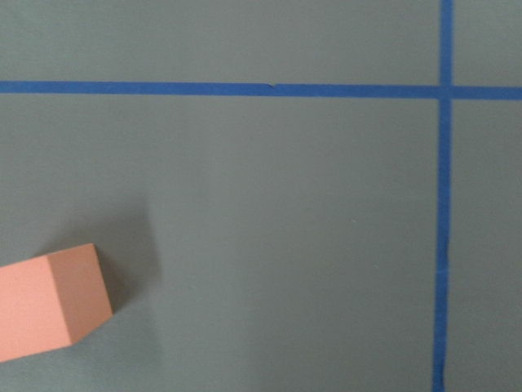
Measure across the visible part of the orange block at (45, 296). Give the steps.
Real span: about 6.1 cm
Edges: (35, 257), (59, 347)
Span in the image = sqrt((59 - 35)^2 + (347 - 257)^2) = 93 px
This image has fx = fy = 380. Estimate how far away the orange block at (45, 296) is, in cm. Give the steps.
Distance = focal length * real span / span in the image = 380 * 6.1 / 93 = 24.9 cm
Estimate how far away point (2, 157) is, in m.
0.314
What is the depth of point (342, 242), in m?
0.296
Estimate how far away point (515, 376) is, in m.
0.289
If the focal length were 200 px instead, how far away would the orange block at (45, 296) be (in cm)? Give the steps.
Distance = focal length * real span / span in the image = 200 * 6.1 / 93 = 13.1 cm
